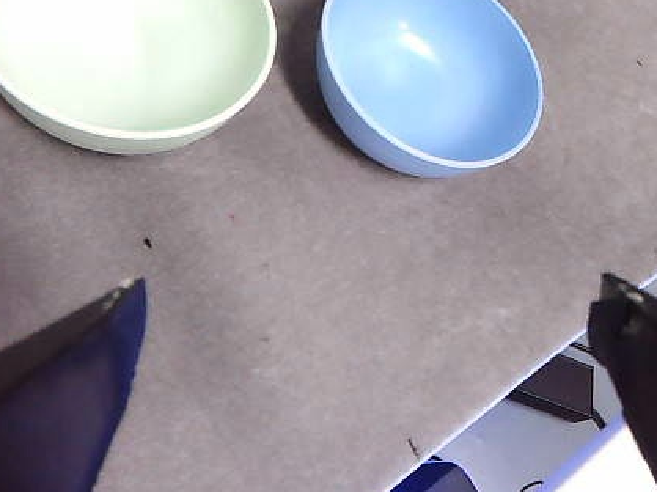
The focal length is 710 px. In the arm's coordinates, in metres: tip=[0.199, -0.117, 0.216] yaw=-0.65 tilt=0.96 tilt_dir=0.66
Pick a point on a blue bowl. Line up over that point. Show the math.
Blue bowl: pixel (431, 65)
Going straight down, the gripper lands at: (195, 470)
Offset right in the picture ≈ 0.114 m
Offset up in the picture ≈ 0.239 m
Picture right, in the arm's axes = (cos(yaw), sin(yaw)) = (cos(-0.65), sin(-0.65)) = (0.796, -0.605)
Picture up, in the arm's axes = (-sin(yaw), cos(yaw)) = (0.605, 0.796)
Move = offset right × picture right + offset up × picture up = 0.114 × (0.796, -0.605) + 0.239 × (0.605, 0.796) = (0.235, 0.121) m
Goal = tip + move = (0.199, -0.117) + (0.235, 0.121) = (0.434, 0.004) m
Distance to move = √(0.235² + 0.121²) = 0.264 m
Lined up already (within 0.02 m)? 0.264 ≥ 0.02, so no
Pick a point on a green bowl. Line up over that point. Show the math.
Green bowl: pixel (117, 18)
Going straight down, the gripper lands at: (195, 470)
Offset right in the picture ≈ -0.071 m
Offset up in the picture ≈ 0.215 m
Picture right, in the arm's axes = (cos(yaw), sin(yaw)) = (cos(-0.65), sin(-0.65)) = (0.796, -0.605)
Picture up, in the arm's axes = (-sin(yaw), cos(yaw)) = (0.605, 0.796)
Move = offset right × picture right + offset up × picture up = -0.071 × (0.796, -0.605) + 0.215 × (0.605, 0.796) = (0.074, 0.214) m
Goal = tip + move = (0.199, -0.117) + (0.074, 0.214) = (0.273, 0.097) m
Distance to move = √(0.074² + 0.214²) = 0.226 m
Lined up already (within 0.02 m)? 0.226 ≥ 0.02, so no
